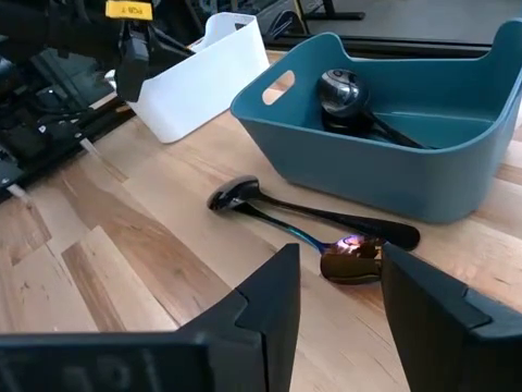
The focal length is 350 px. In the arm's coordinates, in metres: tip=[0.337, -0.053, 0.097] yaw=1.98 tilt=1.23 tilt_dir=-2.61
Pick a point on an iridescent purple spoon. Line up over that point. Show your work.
Iridescent purple spoon: pixel (350, 259)
Spot straight below the gripper: (403, 386)
Offset right in the image: about -0.015 m
Offset up in the image: about 0.068 m
Image right, in the arm's axes = (cos(yaw), sin(yaw)) = (cos(1.98), sin(1.98)) = (-0.398, 0.917)
Image up, in the arm's axes = (-sin(yaw), cos(yaw)) = (-0.917, -0.398)
Move = offset right * image right + offset up * image up = -0.015 * (-0.398, 0.917) + 0.068 * (-0.917, -0.398) = (-0.056, -0.041) m
Target = tip + move = (0.337, -0.053) + (-0.056, -0.041) = (0.281, -0.094) m
Length of the move = sqrt((-0.056)^2 + (-0.041)^2) = 0.069 m
Already lined up (within 0.02 m)? 0.069 >= 0.02, so no
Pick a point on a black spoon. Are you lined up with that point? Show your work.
Black spoon: pixel (237, 196)
Spot straight below the gripper: (403, 386)
Offset right in the image: about -0.111 m
Offset up in the image: about 0.165 m
Image right, in the arm's axes = (cos(yaw), sin(yaw)) = (cos(1.98), sin(1.98)) = (-0.398, 0.917)
Image up, in the arm's axes = (-sin(yaw), cos(yaw)) = (-0.917, -0.398)
Move = offset right * image right + offset up * image up = -0.111 * (-0.398, 0.917) + 0.165 * (-0.917, -0.398) = (-0.107, -0.167) m
Target = tip + move = (0.337, -0.053) + (-0.107, -0.167) = (0.230, -0.220) m
Length of the move = sqrt((-0.107)^2 + (-0.167)^2) = 0.198 m
Lined up (within 0.02 m)? 0.198 >= 0.02, so no
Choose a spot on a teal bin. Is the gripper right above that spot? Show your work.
Teal bin: pixel (393, 120)
Spot straight below the gripper: (403, 386)
Offset right in the image: about 0.037 m (measured parallel to the ground, though from here the point appears left of the landing spot)
Offset up in the image: about 0.229 m
Image right, in the arm's axes = (cos(yaw), sin(yaw)) = (cos(1.98), sin(1.98)) = (-0.398, 0.917)
Image up, in the arm's axes = (-sin(yaw), cos(yaw)) = (-0.917, -0.398)
Move = offset right * image right + offset up * image up = 0.037 * (-0.398, 0.917) + 0.229 * (-0.917, -0.398) = (-0.225, -0.057) m
Target = tip + move = (0.337, -0.053) + (-0.225, -0.057) = (0.112, -0.110) m
Length of the move = sqrt((-0.225)^2 + (-0.057)^2) = 0.232 m
Lined up (within 0.02 m)? 0.232 >= 0.02, so no
